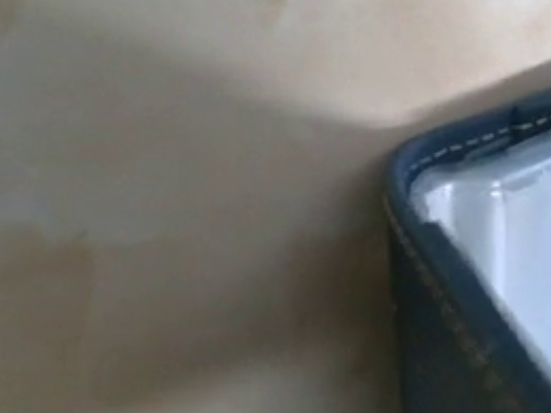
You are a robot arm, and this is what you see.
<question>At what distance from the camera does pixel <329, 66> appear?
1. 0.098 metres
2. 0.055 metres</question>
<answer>1</answer>
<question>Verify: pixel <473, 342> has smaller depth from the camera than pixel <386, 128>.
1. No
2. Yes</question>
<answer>2</answer>
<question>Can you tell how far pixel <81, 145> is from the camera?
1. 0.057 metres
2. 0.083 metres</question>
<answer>2</answer>
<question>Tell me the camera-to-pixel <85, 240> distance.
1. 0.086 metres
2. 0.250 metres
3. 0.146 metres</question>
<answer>1</answer>
